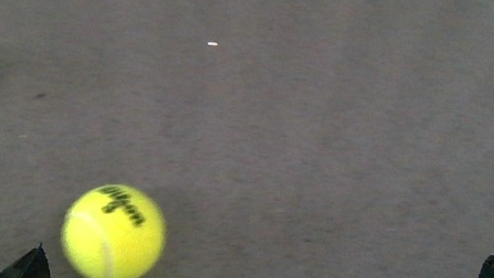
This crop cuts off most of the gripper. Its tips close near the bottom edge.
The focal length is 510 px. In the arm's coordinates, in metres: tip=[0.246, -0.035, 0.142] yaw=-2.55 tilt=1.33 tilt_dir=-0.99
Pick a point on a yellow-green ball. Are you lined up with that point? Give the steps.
Yellow-green ball: at (114, 226)
Spot straight below the gripper: below the image
Gap right in the image: about -0.058 m
Gap up in the image: about 0.136 m
Image right, in the arm's axes = (cos(yaw), sin(yaw)) = (cos(-2.55), sin(-2.55)) = (-0.830, -0.558)
Image up, in the arm's axes = (-sin(yaw), cos(yaw)) = (0.558, -0.830)
Move = gap right * image right + gap up * image up = -0.058 * (-0.830, -0.558) + 0.136 * (0.558, -0.830) = (0.124, -0.081) m
Target = tip + move = (0.246, -0.035) + (0.124, -0.081) = (0.370, -0.116) m
Length of the move = sqrt(0.124^2 + (-0.081)^2) = 0.148 m
Lined up (within 0.02 m)? 0.148 >= 0.02, so no
